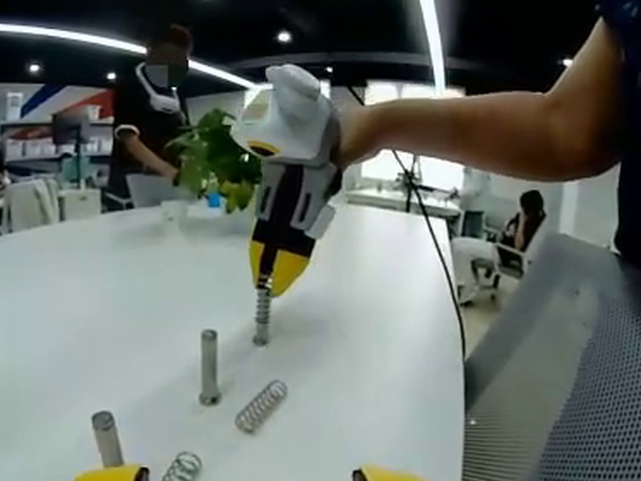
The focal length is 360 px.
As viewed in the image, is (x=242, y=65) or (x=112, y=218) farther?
(x=242, y=65)

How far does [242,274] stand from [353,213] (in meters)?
1.084

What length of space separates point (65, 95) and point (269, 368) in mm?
5165

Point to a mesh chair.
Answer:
(609,444)

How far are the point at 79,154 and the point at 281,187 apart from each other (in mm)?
3997

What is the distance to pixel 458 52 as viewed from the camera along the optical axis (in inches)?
153.23

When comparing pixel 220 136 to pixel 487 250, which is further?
pixel 487 250

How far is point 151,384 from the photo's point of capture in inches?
10.04

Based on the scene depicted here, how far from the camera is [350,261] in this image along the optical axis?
740mm

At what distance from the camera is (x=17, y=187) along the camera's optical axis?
1.975 meters

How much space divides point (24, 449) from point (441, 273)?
736mm

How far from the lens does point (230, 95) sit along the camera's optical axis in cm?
543.0

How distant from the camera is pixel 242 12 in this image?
3527mm

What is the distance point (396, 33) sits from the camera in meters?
3.816

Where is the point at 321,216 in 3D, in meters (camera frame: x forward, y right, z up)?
(0.313, 0.001, 0.021)

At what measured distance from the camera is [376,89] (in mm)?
4854

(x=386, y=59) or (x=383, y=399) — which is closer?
(x=383, y=399)

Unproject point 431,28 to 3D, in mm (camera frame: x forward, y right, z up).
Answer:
(3372, 1284, 2356)
